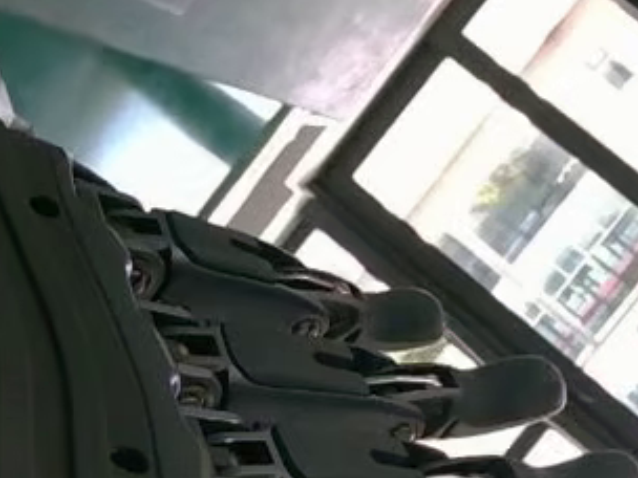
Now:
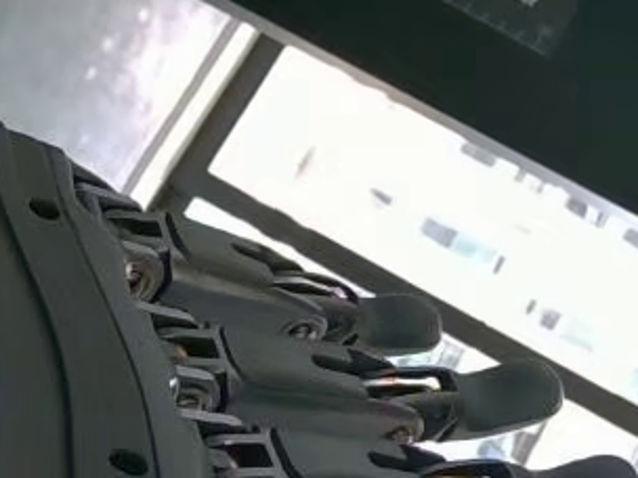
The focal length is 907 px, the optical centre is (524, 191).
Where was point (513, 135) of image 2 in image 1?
out of view
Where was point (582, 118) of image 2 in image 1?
out of view
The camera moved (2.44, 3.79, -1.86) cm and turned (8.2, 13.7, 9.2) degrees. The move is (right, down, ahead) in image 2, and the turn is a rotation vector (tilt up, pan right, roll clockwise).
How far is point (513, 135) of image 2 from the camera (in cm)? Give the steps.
In image 1: out of view, so can't triangulate
Depth ≈ 43.9 cm
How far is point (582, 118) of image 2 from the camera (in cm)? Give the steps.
In image 1: out of view, so can't triangulate
Depth ≈ 43.9 cm
